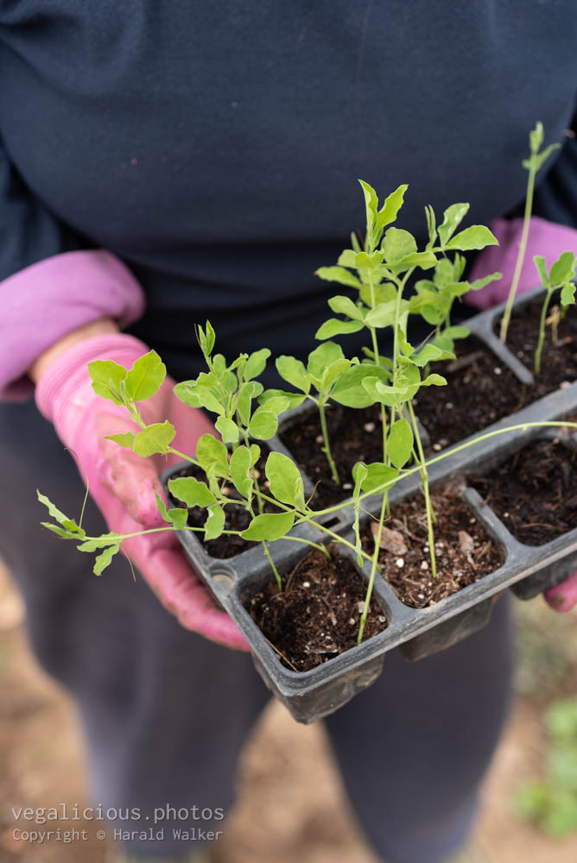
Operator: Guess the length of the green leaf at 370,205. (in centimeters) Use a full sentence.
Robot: Taking its longest dimension, the green leaf at 370,205 measures about 2.4 centimetres.
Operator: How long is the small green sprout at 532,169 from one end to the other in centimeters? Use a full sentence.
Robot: Based on the photo, the length of the small green sprout at 532,169 is estimated at 11.8 centimetres.
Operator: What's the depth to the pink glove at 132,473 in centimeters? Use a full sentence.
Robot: The distance between the lens and the pink glove at 132,473 is 62.1 centimetres.
